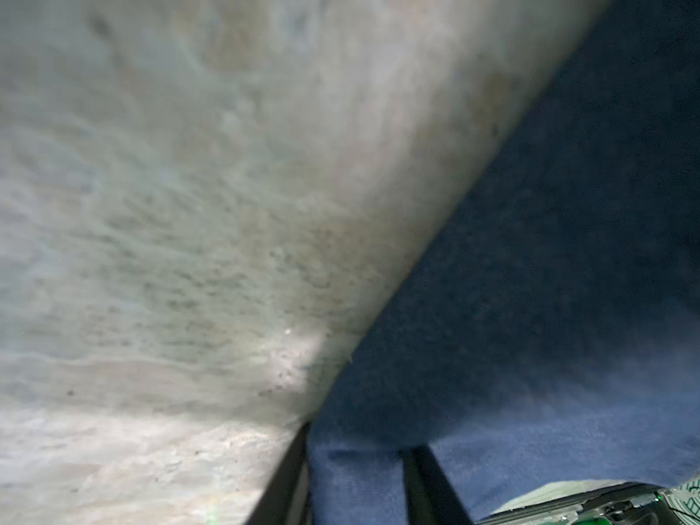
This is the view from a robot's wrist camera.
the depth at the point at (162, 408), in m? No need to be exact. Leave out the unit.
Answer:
0.07
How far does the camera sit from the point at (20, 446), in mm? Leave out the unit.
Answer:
71
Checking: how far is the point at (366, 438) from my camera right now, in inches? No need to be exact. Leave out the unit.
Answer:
3
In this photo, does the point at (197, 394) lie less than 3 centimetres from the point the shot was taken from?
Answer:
No.
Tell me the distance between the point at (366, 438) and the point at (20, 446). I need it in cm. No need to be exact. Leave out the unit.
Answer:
8
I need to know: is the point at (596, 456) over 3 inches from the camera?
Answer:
Yes.
